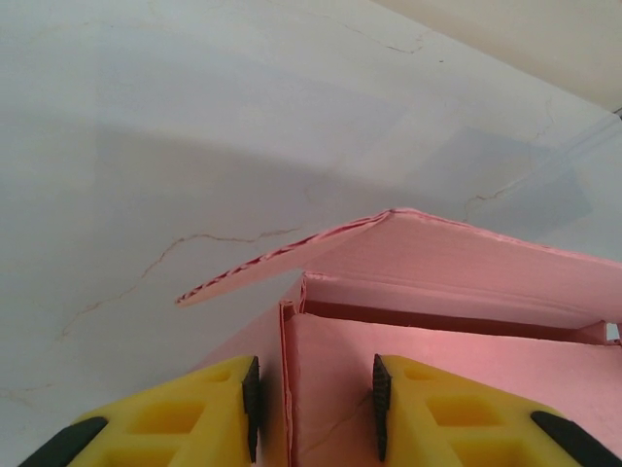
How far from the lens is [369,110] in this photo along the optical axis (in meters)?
0.31

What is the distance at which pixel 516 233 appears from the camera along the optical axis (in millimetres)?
335

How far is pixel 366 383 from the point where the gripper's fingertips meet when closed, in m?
0.01

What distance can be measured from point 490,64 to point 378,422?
503 millimetres

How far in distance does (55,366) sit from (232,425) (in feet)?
0.38

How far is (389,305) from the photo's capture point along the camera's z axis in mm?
123

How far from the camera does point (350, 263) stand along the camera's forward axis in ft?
0.33

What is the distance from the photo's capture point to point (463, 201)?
318 millimetres

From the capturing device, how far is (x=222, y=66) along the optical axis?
10.06 inches

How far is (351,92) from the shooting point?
0.31 meters

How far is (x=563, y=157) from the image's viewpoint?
456mm

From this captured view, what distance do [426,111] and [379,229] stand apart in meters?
0.30

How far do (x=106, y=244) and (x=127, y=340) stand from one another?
0.146ft

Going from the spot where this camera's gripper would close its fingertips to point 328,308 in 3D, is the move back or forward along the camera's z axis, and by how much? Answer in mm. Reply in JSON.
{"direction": "forward", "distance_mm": 23}

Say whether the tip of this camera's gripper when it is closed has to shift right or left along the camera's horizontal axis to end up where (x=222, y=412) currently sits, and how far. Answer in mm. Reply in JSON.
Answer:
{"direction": "left", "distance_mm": 17}

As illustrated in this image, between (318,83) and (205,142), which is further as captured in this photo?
(318,83)

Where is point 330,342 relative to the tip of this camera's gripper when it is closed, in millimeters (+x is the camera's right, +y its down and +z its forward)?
(3, -7, 3)

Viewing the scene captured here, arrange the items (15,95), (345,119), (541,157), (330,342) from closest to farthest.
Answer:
(330,342), (15,95), (345,119), (541,157)

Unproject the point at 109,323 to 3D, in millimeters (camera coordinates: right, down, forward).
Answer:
(-85, 38, 160)

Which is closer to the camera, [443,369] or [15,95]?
[443,369]

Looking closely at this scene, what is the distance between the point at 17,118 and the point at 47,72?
0.109 ft

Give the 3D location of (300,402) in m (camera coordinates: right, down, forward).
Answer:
(-0.002, 0.037, 0.084)

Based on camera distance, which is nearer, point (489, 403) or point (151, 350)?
point (489, 403)

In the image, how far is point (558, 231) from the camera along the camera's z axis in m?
0.37

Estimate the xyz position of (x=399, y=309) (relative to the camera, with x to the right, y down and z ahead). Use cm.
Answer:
(2.9, 2.5, 12.6)

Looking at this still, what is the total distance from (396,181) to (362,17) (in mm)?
192

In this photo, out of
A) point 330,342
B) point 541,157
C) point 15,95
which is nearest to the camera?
point 330,342
